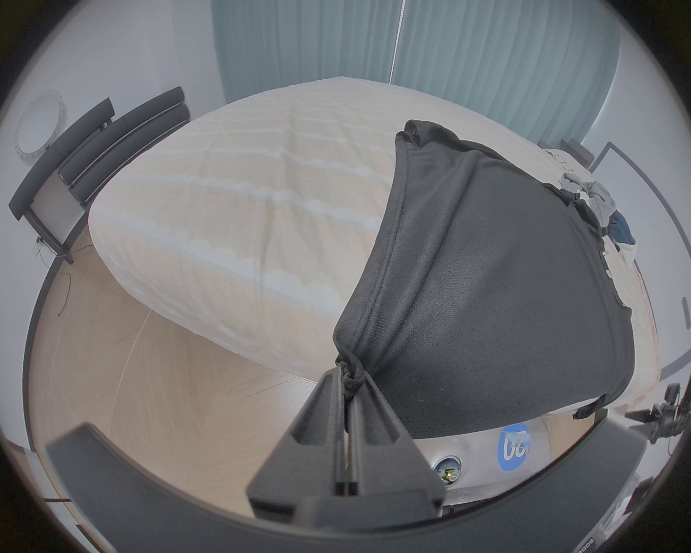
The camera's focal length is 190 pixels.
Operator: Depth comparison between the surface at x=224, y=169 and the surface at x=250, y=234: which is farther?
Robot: The surface at x=224, y=169
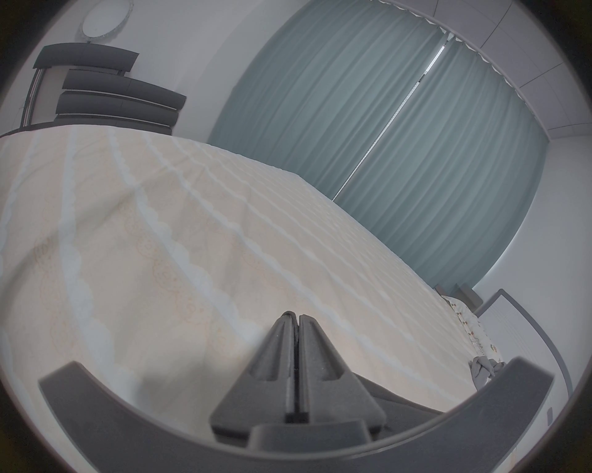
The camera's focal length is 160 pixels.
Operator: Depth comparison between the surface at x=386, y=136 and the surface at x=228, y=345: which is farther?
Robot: The surface at x=386, y=136
